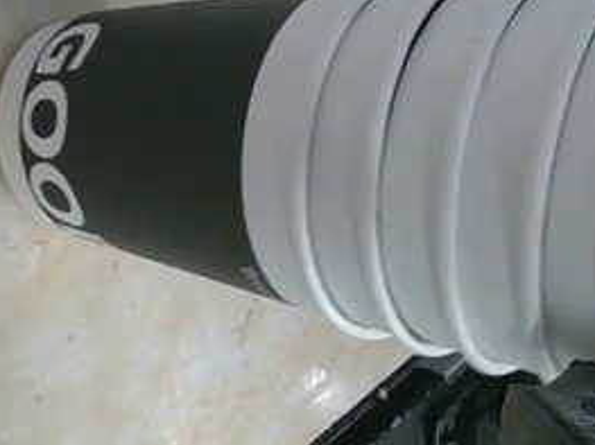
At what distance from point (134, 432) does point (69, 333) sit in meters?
0.062

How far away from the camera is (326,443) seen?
0.486 meters

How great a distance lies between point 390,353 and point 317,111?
0.327 meters

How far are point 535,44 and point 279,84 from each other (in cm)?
5.3

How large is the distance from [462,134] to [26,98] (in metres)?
0.132

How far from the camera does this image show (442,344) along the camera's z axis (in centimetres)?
19.9

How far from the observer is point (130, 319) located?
34.1cm

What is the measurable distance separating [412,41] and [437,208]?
0.109 ft

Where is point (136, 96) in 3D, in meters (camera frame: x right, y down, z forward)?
(-0.038, -0.030, 0.230)

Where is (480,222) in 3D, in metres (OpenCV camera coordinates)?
(0.032, 0.000, 0.176)

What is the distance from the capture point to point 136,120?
22.9 centimetres

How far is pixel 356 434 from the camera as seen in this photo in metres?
0.511

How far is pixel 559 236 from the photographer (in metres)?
0.167

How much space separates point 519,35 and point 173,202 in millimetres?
88

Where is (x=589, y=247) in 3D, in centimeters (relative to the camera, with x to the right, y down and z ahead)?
(4.7, 0.4, 16.4)

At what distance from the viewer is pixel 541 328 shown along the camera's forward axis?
0.178 metres

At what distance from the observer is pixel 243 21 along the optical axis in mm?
222

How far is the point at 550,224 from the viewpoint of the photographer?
0.553 ft
